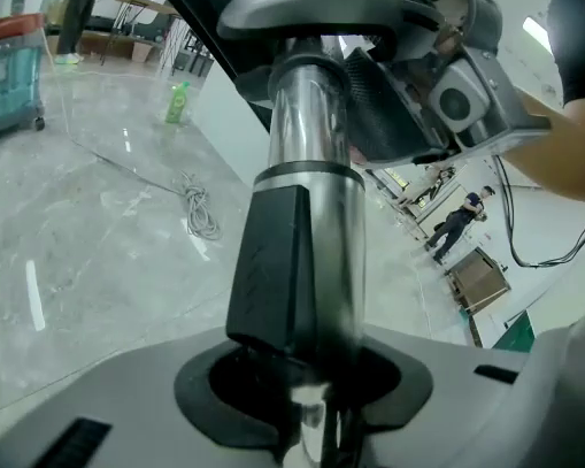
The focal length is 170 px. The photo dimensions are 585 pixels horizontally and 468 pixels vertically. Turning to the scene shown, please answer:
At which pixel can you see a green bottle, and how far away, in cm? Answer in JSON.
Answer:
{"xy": [176, 101], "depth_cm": 68.1}

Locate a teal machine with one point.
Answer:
(4, 64)

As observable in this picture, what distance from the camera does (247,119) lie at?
2.177 ft

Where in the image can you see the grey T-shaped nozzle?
[337,8]

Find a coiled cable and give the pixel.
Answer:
(200, 214)

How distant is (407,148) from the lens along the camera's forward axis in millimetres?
100

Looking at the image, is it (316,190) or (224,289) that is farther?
(224,289)

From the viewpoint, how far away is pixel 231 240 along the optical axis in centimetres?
51.2

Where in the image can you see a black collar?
[210,401]

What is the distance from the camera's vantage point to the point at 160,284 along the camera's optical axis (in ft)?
1.05

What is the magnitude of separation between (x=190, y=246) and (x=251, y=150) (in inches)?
19.00

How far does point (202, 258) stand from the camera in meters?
0.42

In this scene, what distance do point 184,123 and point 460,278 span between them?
3.72 metres

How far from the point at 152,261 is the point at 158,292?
77 millimetres

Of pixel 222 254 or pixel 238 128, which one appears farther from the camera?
pixel 238 128

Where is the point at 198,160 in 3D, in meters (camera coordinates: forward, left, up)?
(0.676, 0.408, 0.317)

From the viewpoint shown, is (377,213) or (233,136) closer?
(233,136)

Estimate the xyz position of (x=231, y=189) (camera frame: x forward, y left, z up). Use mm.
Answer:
(675, 246, 181)

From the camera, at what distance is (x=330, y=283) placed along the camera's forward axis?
0.213 ft

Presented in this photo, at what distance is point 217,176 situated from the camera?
26.69 inches

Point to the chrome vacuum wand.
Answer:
[308, 185]

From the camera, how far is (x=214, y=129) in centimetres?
79.4

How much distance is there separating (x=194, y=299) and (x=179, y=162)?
0.55 metres
